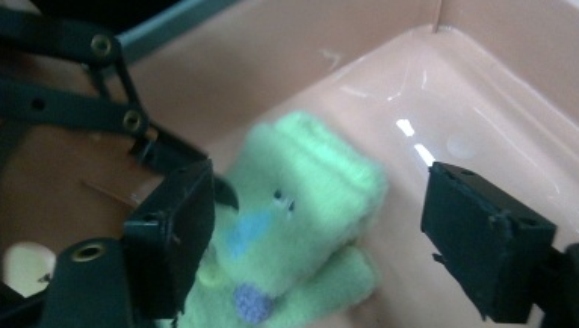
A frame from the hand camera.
1. Please tell me the depth of the small green knitted glove seen at x=300, y=207 as seen from the camera. Give it in mm. Digits only.
138
2. Compare the depth of the spot at x=92, y=150 and the spot at x=248, y=109; which is closer to the camera?
spot at x=92, y=150
3. What is the distance between the camera and the spot at x=362, y=99? Give it in mm. Digits only.
204
4. If I drew a straight line from the spot at x=362, y=99 to the small green knitted glove seen at x=300, y=207, how long would it be? Give it in mm. Digits only.
98
5. Range to the spot at x=427, y=173? Give it in mm. Digits only.
178
6. Check whether the distance from the camera to the spot at x=307, y=59 is below 100 mm.
No.
